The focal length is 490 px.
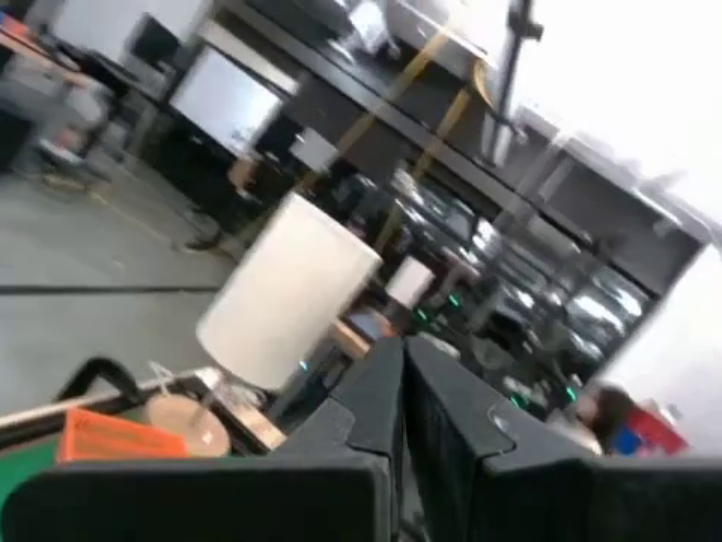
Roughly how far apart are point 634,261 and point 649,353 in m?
0.735

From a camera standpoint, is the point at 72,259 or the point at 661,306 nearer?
the point at 72,259

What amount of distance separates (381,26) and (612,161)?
2.345 metres

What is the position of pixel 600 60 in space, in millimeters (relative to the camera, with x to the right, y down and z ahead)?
(1588, -1389, 3218)

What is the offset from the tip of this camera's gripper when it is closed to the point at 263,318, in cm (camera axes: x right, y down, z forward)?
(-13.9, 4.4, 54.2)

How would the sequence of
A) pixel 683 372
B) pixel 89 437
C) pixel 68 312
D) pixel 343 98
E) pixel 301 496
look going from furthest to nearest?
pixel 343 98 > pixel 683 372 > pixel 68 312 > pixel 89 437 > pixel 301 496

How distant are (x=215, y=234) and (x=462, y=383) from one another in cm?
498.9

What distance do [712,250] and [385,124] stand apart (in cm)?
279.1

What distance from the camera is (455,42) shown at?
4.162 meters

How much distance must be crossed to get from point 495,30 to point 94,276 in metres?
3.335

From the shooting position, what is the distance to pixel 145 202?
14.926 ft

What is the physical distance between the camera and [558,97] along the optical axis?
148.01 inches

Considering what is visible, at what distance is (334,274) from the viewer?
0.654 m

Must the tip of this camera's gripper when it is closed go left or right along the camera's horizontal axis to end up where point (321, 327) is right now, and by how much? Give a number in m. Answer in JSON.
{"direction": "left", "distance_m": 0.066}

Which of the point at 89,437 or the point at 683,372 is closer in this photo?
the point at 89,437

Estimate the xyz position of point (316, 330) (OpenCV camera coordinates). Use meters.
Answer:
(-0.063, 0.084, 0.686)

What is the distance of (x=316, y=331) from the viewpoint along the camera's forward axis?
2.251 ft

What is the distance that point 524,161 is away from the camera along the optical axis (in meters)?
4.167

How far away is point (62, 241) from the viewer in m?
2.982

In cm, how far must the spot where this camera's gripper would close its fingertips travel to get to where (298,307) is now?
55.3

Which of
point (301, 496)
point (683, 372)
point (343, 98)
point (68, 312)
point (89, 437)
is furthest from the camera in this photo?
point (343, 98)

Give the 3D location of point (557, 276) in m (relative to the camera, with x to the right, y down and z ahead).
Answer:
(1.594, 0.044, 3.961)

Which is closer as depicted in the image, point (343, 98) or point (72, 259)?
point (72, 259)

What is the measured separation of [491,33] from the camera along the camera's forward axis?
12.453 feet

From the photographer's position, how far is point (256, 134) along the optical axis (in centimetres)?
454.5

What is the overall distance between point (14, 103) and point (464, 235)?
3.186 metres

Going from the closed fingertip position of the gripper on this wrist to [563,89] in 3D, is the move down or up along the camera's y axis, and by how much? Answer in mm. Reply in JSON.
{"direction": "up", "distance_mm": 1381}
